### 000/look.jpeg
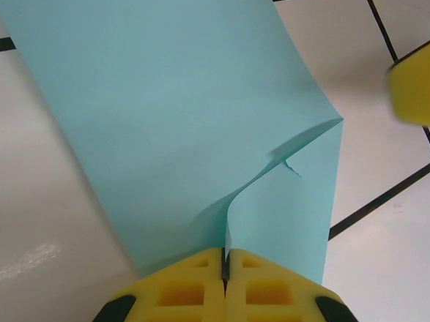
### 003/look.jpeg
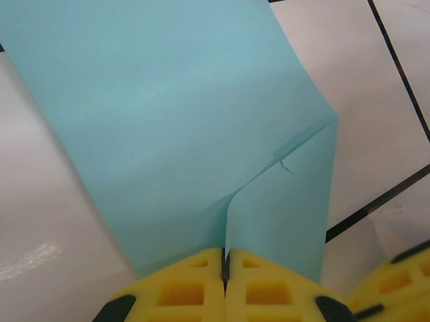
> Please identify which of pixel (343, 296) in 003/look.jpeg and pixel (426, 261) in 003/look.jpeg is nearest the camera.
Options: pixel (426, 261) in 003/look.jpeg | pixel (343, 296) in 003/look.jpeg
pixel (426, 261) in 003/look.jpeg
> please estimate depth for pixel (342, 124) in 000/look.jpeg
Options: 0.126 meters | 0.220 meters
0.126 meters
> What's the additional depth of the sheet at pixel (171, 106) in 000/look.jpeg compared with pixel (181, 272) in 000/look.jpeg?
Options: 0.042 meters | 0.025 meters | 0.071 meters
0.025 meters
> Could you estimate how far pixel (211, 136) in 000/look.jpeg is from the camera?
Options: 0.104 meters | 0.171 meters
0.104 meters
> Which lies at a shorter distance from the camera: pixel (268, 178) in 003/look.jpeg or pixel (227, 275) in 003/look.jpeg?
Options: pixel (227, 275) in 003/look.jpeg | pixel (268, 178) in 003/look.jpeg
pixel (227, 275) in 003/look.jpeg
